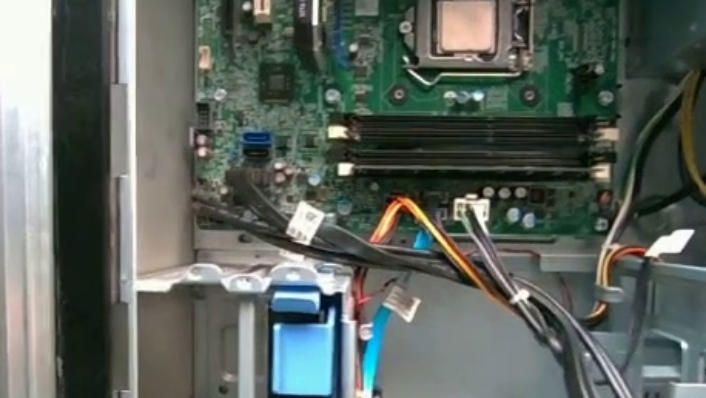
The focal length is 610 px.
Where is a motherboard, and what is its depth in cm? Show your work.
Position in the image: (409, 39)
Edge pixels: (197, 56), (616, 62)
Size in the image = √((616 − 197)² + (62 − 56)²) = 419 px
True size ≈ 24.2 cm
Distance from the camera = focal length × true size / size in the image = 610 × 24.2 / 419 = 35.2 cm
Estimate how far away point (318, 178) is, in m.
0.35
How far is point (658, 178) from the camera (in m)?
0.36
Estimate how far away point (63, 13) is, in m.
0.20
